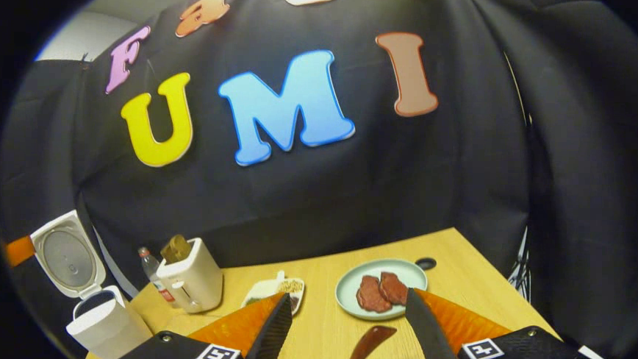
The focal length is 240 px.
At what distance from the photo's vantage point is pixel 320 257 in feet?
2.220

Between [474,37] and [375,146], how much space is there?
0.567 meters

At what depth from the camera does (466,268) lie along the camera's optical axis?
16.26 inches

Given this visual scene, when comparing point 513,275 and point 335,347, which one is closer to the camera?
point 335,347

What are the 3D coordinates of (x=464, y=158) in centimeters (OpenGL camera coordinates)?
(44.5, 8.1, -62.4)

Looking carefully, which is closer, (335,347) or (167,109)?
(335,347)

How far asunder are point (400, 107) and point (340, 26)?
349 millimetres

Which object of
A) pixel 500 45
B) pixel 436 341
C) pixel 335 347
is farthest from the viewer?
pixel 500 45

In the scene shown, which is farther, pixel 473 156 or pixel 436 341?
pixel 473 156

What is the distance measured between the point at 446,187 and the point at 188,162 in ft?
2.678

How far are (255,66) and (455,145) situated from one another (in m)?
0.659

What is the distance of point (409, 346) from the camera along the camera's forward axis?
0.276 m

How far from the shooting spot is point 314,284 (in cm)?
55.0

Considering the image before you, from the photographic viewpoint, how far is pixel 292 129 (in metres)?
0.642

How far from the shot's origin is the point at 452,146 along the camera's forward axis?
62.7 cm

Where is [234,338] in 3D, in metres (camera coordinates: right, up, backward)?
(-0.042, -0.080, -0.080)

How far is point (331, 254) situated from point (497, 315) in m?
0.526

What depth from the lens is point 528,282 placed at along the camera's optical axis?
0.527m

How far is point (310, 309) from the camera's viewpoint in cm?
45.7

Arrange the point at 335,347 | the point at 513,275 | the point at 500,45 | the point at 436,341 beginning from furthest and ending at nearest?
the point at 513,275, the point at 500,45, the point at 335,347, the point at 436,341

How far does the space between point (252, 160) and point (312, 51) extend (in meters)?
0.403

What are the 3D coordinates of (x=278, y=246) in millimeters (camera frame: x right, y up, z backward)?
(-132, -238, -709)

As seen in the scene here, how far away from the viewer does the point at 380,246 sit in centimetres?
63.7
